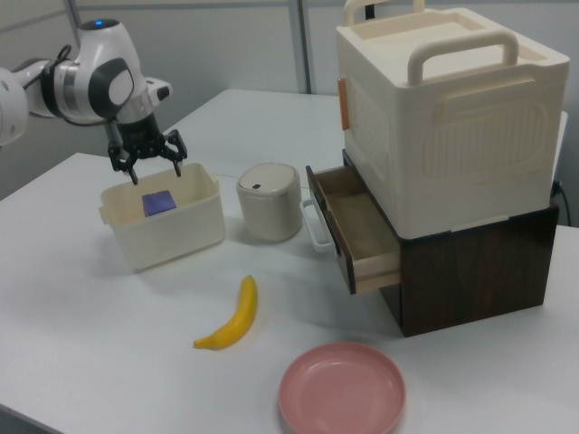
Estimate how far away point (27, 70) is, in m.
0.902
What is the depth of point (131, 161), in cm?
111.5
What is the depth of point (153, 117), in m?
1.067
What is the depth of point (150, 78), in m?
1.086
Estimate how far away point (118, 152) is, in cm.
110.7
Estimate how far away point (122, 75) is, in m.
0.921
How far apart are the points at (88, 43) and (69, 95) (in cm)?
9.4
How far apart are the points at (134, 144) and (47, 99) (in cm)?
19.7
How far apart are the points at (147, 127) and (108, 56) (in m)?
0.174
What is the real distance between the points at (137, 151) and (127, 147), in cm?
2.3
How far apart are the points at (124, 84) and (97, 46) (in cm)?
7.2
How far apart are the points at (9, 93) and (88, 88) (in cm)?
19.5
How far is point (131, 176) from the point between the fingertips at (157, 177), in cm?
5.5
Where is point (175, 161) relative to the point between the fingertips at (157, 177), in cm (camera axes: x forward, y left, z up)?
-3.7, -4.5, 3.1
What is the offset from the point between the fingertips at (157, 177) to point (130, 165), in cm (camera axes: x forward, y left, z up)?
-4.6, 4.5, 2.1
